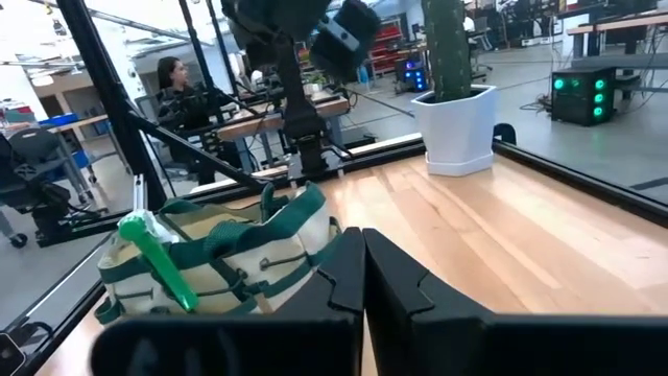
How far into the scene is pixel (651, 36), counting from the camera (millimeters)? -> 3081 millimeters
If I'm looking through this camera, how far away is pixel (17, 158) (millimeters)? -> 689 millimeters
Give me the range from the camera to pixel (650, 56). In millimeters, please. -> 2808 millimeters
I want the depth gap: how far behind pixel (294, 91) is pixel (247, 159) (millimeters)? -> 1405 millimeters
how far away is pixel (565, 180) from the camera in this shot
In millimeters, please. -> 496 millimeters
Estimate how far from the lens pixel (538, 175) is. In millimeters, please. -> 537 millimeters
